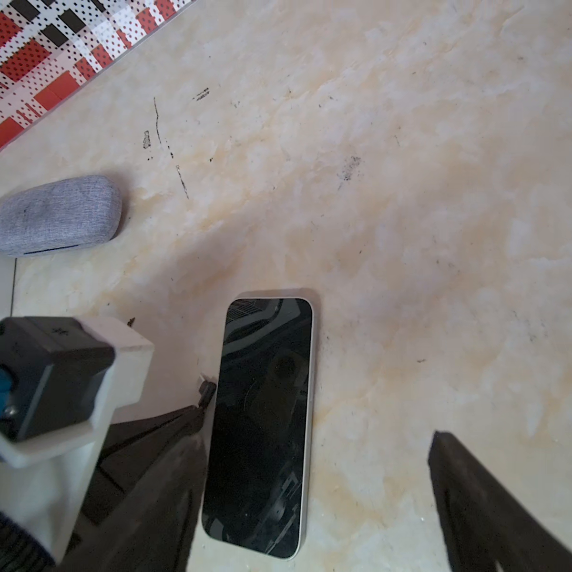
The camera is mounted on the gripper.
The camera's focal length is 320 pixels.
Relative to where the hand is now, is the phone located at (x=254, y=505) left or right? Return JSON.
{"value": "left"}
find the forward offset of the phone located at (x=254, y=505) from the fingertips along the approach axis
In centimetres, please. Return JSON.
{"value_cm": 6.0}
